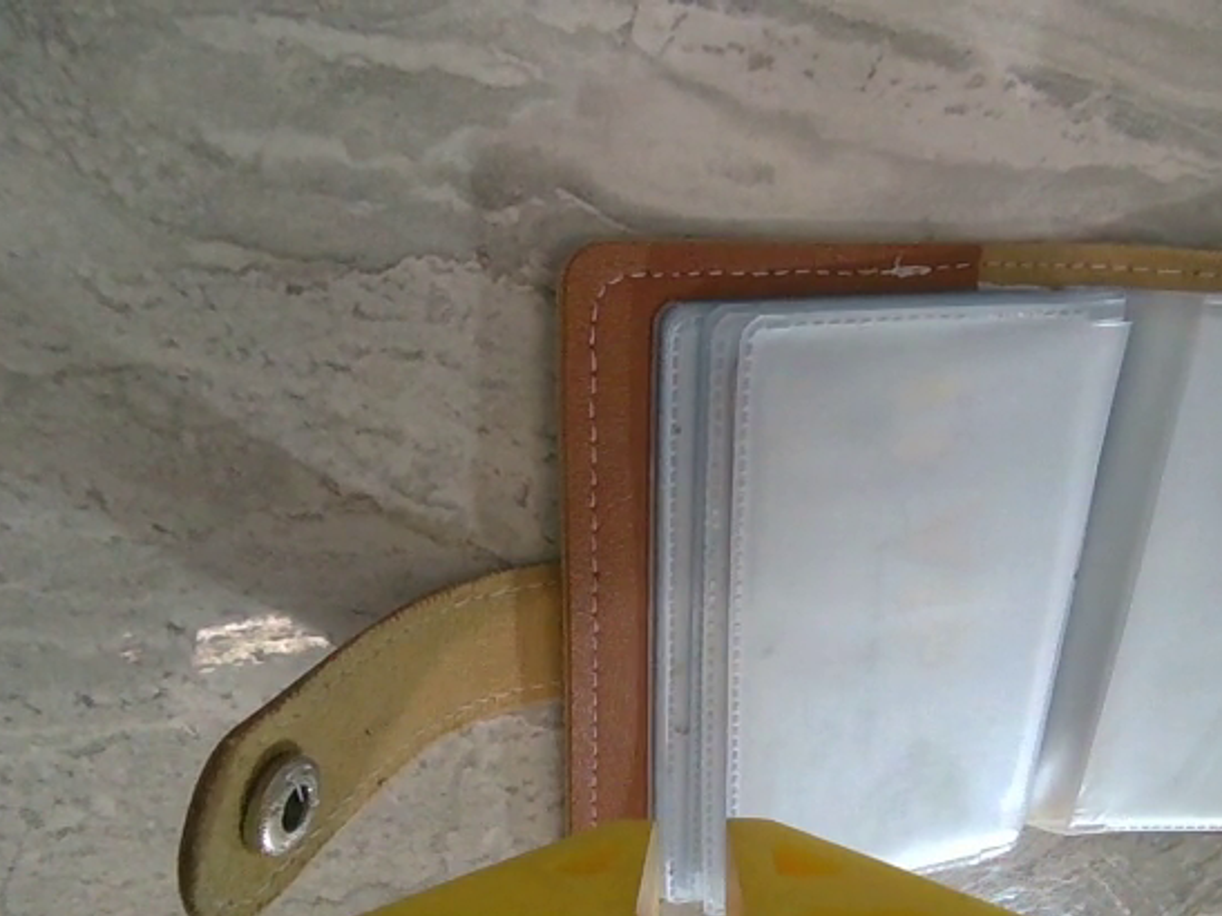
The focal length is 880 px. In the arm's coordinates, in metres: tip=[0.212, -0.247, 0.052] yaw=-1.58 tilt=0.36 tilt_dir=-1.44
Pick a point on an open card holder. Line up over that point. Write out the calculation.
Open card holder: at (606, 537)
Where the gripper would land: (604, 696)
Error right in the image ≈ 0.001 m
Error up in the image ≈ 0.024 m
Image right, in the arm's axes = (cos(yaw), sin(yaw)) = (cos(-1.58), sin(-1.58)) = (-0.009, -1.000)
Image up, in the arm's axes = (-sin(yaw), cos(yaw)) = (1.000, -0.009)
Move = error right × image right + error up × image up = 0.001 × (-0.009, -1.000) + 0.024 × (1.000, -0.009) = (0.024, -0.001) m
Target = tip + move = (0.212, -0.247) + (0.024, -0.001) = (0.236, -0.248) m
Distance to move = √(0.024² + (-0.001)²) = 0.024 m
Lined up before the move (within 0.02 m)? 0.024 ≥ 0.02, so no
